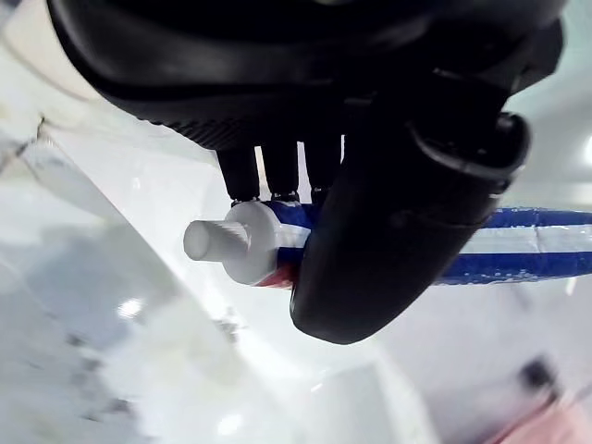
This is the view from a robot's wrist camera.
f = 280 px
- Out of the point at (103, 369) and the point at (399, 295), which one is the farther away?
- the point at (103, 369)
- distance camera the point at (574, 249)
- 0.108 metres
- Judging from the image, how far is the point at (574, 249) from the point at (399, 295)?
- 0.095 metres
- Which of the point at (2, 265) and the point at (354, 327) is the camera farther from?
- the point at (2, 265)
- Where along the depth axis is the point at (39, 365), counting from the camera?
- 0.113 metres
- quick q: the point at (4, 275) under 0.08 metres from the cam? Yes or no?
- no
